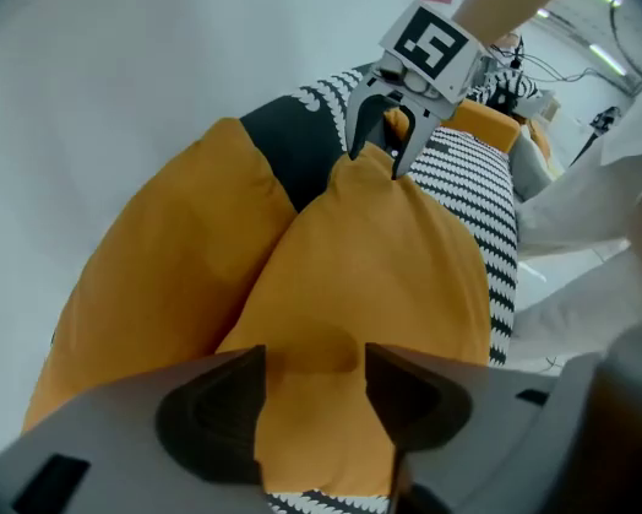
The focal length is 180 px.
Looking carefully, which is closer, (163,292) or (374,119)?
(163,292)

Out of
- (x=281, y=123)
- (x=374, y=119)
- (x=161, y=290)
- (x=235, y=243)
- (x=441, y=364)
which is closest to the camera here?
(x=441, y=364)

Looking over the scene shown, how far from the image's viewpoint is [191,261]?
0.428 feet

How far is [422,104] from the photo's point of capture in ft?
0.509

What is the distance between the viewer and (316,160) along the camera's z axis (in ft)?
1.166

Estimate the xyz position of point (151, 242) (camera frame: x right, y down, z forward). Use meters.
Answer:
(-0.136, -0.012, 0.116)

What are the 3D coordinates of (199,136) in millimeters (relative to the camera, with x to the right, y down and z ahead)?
(-178, -178, 213)

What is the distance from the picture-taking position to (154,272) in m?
0.114

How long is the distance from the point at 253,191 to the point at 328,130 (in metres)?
0.294

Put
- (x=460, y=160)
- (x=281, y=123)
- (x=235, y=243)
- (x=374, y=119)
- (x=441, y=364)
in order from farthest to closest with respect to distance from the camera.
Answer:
(x=460, y=160) > (x=281, y=123) > (x=374, y=119) > (x=235, y=243) > (x=441, y=364)

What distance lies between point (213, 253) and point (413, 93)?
0.856ft

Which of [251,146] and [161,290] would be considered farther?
[251,146]

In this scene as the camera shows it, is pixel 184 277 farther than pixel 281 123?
No

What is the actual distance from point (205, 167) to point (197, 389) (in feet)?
0.586

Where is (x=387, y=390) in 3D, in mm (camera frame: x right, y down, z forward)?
(30, 58, 69)

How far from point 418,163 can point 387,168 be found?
415 millimetres

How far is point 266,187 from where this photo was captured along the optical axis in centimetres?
18.8

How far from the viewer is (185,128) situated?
192mm

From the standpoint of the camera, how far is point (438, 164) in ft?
1.832

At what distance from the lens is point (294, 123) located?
0.293m

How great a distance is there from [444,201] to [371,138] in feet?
0.972

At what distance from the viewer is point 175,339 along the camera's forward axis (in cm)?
11.3

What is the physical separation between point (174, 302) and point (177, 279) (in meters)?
0.018
